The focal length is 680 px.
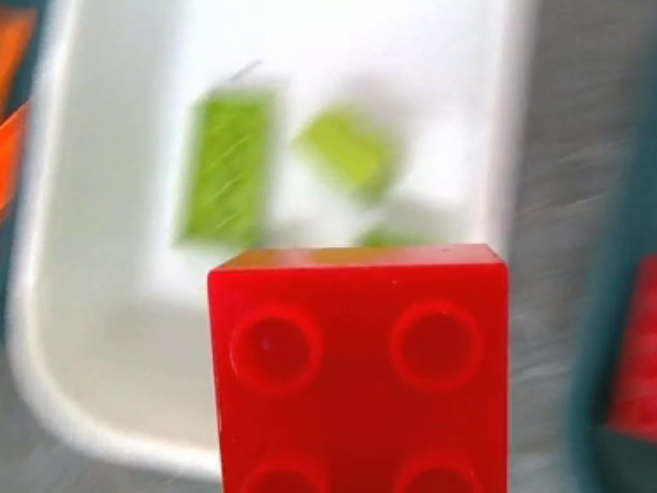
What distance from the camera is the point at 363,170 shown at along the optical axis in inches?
9.80

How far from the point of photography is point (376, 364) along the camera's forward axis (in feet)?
0.22

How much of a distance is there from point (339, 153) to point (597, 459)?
14.7 centimetres

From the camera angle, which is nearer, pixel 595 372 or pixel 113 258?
pixel 595 372

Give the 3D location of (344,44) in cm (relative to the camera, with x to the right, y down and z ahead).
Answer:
(0.8, -8.6, 29.3)

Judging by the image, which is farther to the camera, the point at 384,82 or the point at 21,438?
the point at 21,438

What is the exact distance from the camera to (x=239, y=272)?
0.221 ft

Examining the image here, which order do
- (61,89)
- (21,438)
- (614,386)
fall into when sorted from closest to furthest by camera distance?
(614,386), (61,89), (21,438)

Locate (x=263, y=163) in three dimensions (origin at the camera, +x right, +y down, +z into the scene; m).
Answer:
(-0.026, -0.034, 0.287)

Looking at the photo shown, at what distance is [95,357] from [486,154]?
0.543ft

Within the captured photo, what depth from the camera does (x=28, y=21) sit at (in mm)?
339

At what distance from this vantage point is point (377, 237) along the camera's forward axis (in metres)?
0.28

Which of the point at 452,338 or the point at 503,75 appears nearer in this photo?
the point at 452,338

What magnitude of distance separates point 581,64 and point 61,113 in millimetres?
199

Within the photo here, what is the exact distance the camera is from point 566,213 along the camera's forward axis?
0.852 feet

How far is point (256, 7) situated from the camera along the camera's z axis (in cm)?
30.5

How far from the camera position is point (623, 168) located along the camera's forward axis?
256 mm

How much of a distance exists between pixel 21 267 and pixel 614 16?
243 mm

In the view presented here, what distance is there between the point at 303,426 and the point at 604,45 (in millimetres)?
248

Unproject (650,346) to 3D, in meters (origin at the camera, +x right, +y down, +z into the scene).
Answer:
(0.112, 0.035, 0.224)

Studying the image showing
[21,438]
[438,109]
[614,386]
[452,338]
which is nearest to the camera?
[452,338]

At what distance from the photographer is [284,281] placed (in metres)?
0.07

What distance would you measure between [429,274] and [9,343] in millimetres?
301
